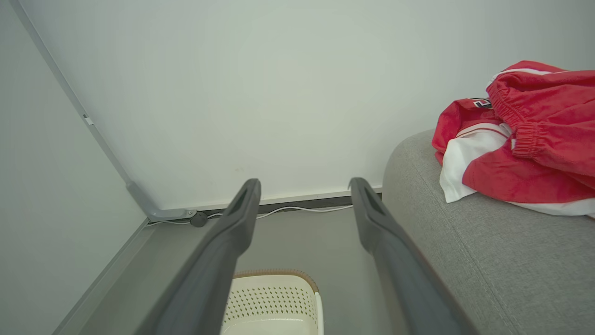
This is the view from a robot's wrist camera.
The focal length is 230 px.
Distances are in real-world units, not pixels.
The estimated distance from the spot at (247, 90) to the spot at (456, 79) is 52.5 cm.
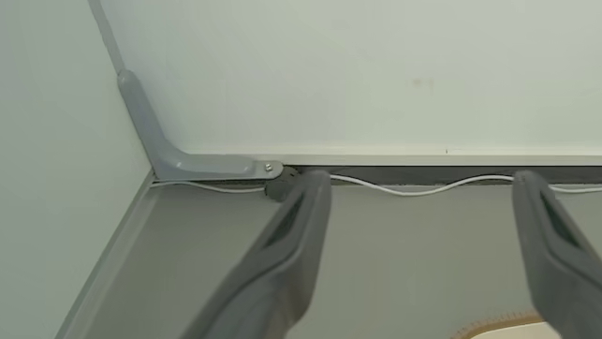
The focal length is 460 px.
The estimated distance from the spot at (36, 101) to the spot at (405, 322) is 45.8 cm.
